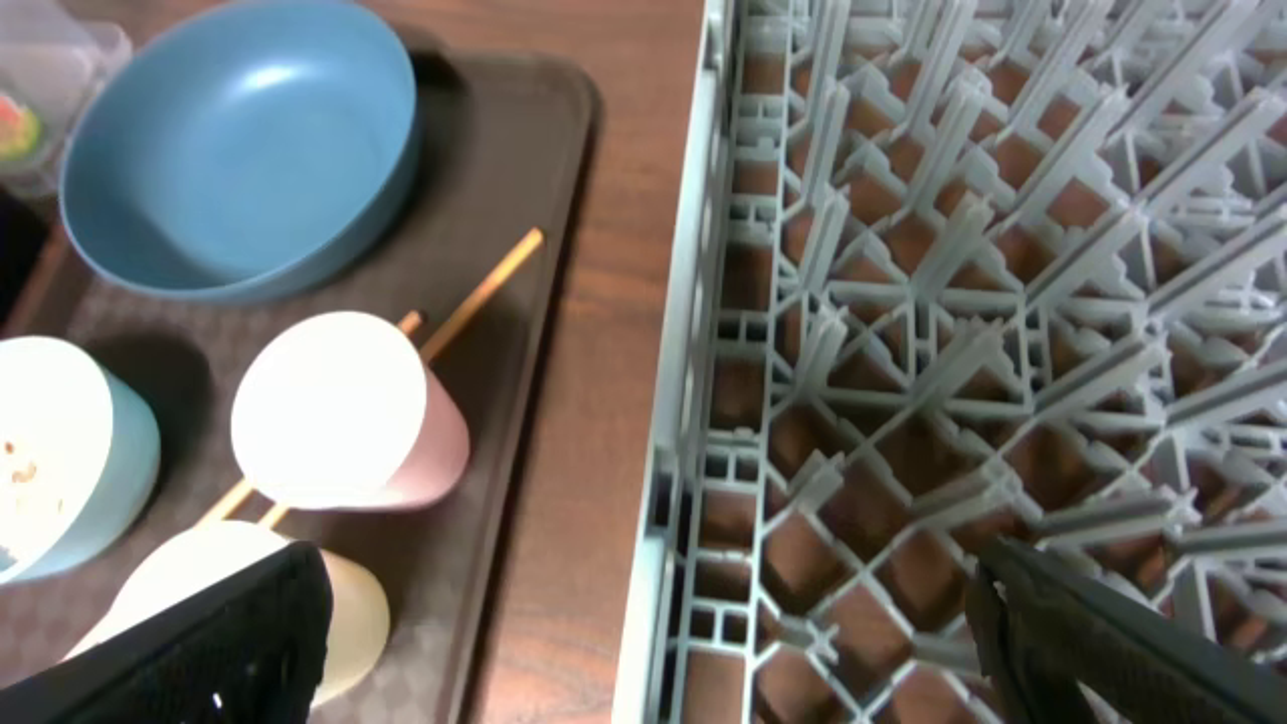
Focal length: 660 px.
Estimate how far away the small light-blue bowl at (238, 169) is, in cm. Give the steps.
Real size ≈ 19.6 cm
Edges: (69, 151), (417, 151)
Size in pixels = 417 - 69 = 348 px
Depth = focal length * real size / size in pixels = 660 * 19.6 / 348 = 37.2 cm
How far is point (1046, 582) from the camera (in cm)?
7.8
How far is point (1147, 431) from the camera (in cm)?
28.0
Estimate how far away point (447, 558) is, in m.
0.304
